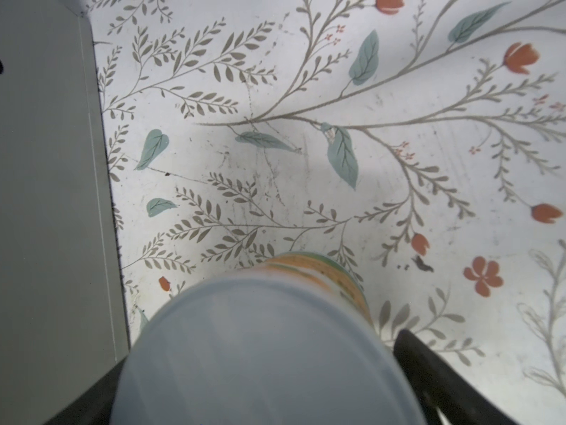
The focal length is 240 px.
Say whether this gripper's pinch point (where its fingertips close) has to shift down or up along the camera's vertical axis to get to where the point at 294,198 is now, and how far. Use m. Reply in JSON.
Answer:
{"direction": "up", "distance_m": 0.056}

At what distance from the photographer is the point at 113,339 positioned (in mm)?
150

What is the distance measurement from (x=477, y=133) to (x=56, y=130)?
0.24 meters

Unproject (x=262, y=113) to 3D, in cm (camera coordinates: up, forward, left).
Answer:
(5.9, 15.0, 1.3)

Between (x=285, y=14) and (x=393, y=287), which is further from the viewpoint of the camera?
(x=285, y=14)

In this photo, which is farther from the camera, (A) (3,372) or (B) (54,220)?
(B) (54,220)

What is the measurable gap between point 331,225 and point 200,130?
104 millimetres

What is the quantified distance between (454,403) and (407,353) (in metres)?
0.03

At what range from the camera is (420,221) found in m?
0.12

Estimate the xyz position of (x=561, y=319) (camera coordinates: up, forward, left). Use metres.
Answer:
(-0.046, 0.110, -0.128)

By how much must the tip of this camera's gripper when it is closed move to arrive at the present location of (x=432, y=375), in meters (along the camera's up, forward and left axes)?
(0.000, -0.018, -0.049)

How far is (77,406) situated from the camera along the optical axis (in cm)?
6.4

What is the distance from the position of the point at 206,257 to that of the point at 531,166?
180 millimetres

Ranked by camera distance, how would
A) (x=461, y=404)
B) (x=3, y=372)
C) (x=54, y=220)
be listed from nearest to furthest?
(x=461, y=404) → (x=3, y=372) → (x=54, y=220)

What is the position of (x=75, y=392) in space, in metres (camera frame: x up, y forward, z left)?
(-0.088, 0.126, 0.108)

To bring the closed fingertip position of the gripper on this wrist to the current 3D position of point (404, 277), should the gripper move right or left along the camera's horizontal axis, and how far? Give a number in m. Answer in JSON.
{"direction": "right", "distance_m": 0.064}

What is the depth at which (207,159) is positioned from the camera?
0.16 metres

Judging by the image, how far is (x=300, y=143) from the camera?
0.469ft

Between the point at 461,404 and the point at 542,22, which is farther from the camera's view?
the point at 542,22

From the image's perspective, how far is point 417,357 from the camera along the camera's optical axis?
86 millimetres

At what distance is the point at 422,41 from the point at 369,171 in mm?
74

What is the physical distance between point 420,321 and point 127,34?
0.27m

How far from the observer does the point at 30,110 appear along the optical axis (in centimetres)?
13.4

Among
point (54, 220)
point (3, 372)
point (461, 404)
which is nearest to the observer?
point (461, 404)

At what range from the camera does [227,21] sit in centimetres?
16.0

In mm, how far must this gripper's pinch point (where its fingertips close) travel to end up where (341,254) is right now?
57

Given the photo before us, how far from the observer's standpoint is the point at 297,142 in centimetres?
14.3
